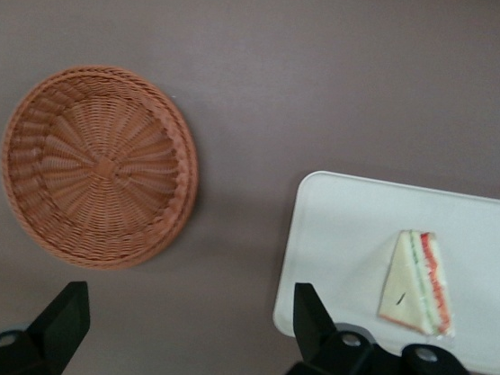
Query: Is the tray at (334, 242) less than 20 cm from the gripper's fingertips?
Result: no
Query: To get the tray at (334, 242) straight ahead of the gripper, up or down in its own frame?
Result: down
